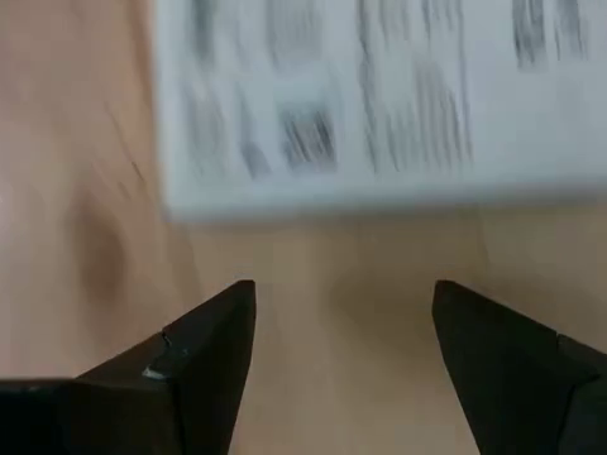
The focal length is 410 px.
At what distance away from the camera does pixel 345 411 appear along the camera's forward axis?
11.8 cm

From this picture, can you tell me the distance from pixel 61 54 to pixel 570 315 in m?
0.18

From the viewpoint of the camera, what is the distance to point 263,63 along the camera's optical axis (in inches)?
4.87

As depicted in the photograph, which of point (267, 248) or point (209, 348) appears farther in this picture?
point (267, 248)

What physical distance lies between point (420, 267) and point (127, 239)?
0.299 feet

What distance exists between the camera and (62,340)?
13.4cm

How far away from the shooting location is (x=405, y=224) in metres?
0.12

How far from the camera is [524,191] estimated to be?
0.11 m

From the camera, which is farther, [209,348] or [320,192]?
[320,192]

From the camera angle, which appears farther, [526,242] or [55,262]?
[55,262]

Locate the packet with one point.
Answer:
(390, 101)

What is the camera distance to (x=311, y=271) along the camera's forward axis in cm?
12.1

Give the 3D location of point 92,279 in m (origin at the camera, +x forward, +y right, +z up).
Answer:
(0.133, -0.068, -0.017)

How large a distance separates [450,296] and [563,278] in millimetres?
40

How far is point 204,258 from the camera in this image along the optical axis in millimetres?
127

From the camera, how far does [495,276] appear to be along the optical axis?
11.3cm

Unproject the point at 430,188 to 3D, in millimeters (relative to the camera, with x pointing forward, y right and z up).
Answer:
(115, 36, 11)

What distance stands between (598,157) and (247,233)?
10.1 cm
